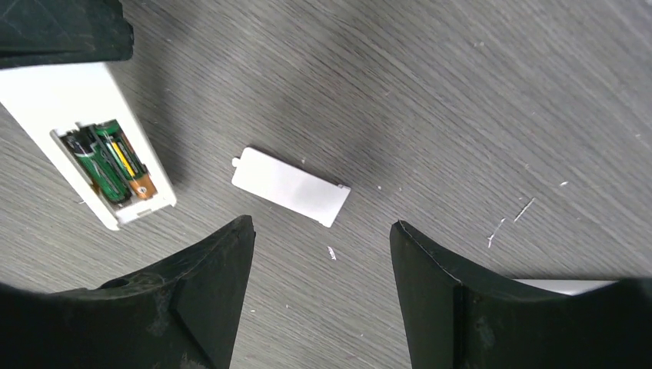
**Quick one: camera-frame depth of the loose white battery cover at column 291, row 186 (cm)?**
18.4 centimeters

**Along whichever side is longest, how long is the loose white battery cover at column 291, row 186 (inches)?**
2.6 inches

